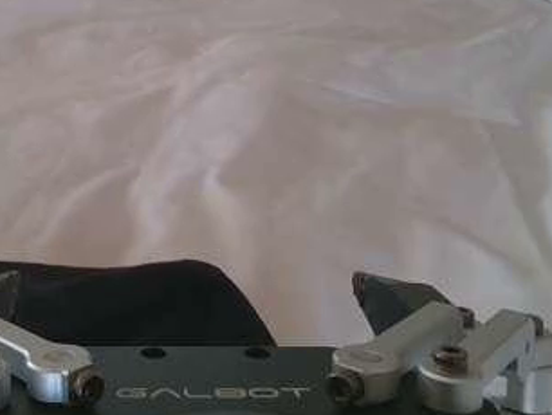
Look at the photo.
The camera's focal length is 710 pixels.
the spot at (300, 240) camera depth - 0.447 metres
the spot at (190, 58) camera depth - 0.680 metres
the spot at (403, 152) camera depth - 0.548 metres
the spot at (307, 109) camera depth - 0.582 metres
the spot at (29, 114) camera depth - 0.564 metres
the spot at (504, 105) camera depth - 0.632 metres
